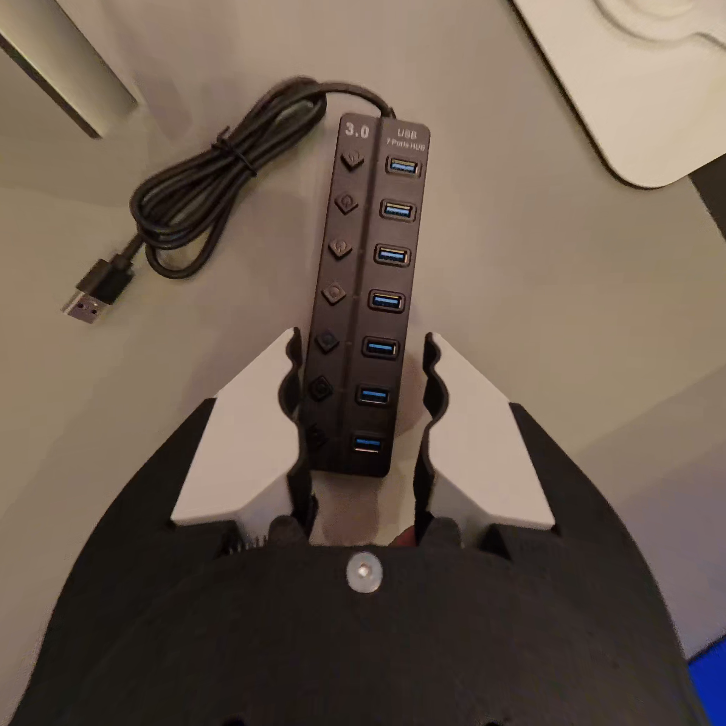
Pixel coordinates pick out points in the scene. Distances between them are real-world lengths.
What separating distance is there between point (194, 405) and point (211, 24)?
0.206 metres

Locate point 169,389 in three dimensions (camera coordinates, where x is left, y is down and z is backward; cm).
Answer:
(9.7, 1.3, -15.4)

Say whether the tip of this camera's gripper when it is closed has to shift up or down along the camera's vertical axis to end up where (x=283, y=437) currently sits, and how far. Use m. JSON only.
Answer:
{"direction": "down", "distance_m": 0.034}

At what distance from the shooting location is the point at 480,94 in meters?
0.176

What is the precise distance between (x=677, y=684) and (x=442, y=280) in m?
0.155

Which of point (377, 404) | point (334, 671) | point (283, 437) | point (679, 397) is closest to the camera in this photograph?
point (334, 671)

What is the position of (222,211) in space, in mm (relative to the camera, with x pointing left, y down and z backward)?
(70, -76, -153)

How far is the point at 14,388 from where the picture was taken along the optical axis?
147 mm

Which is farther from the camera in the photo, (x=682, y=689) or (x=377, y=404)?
(x=377, y=404)

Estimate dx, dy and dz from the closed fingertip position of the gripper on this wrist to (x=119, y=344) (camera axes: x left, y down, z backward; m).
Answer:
(0.123, 0.006, 0.000)

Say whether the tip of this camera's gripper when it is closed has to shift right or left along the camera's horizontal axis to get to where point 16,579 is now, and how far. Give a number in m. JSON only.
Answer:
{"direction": "left", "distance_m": 0.163}

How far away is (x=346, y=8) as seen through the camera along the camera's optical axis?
0.565 ft

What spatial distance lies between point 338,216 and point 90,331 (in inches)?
5.35

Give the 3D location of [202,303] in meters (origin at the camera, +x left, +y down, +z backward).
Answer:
(0.083, -0.031, -0.157)

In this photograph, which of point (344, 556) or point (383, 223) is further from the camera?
point (383, 223)

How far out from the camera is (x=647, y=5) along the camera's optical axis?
175 mm

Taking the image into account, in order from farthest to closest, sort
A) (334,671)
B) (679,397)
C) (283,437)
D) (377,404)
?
(679,397)
(377,404)
(283,437)
(334,671)

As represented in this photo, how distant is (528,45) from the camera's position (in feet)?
0.588

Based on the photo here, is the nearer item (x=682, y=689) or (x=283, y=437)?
(x=682, y=689)

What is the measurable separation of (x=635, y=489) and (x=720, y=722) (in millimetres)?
100

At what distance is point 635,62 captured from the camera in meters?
0.179

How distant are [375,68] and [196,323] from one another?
6.82 inches

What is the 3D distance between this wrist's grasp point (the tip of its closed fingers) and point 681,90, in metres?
0.241

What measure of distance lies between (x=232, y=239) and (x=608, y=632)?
0.188m

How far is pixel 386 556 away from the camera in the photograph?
2.03 inches

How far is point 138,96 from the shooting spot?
16.0cm

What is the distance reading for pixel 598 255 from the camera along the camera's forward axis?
0.175 metres
